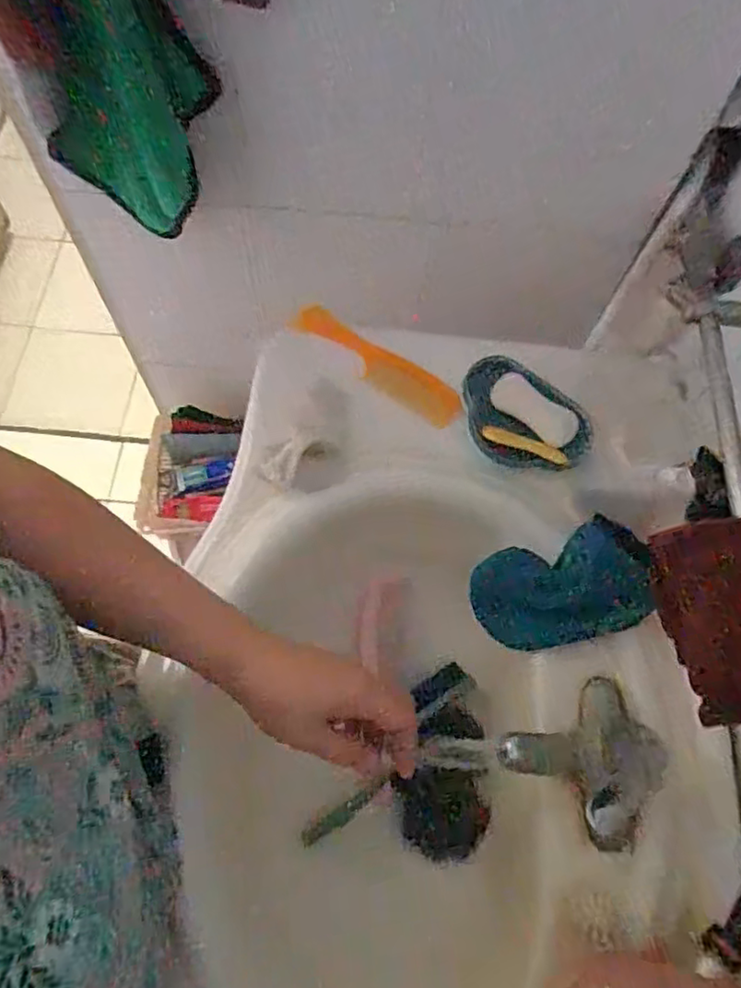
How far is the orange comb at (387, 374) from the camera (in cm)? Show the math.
Edges: (298, 313), (459, 417)
Actual size ≈ 19.7 cm
Apparent size = √((459 − 298)² + (417 − 313)²) = 192 px
Focal length ≈ 640 px
Depth = focal length × actual size ÷ apparent size = 640 × 19.7 ÷ 192 = 65.7 cm
